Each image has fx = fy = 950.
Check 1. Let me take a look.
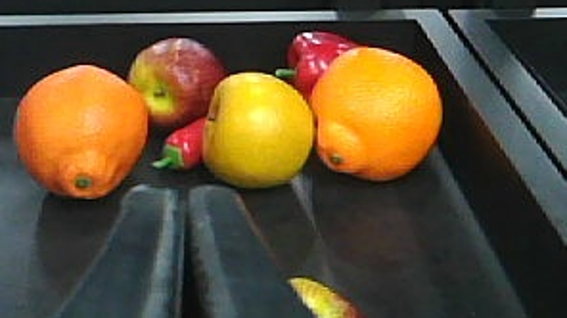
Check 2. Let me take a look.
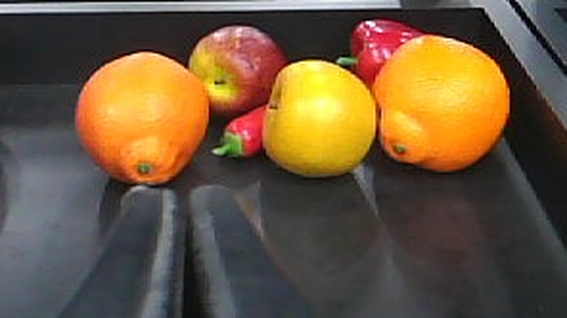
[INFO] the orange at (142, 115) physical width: 3.6 inches
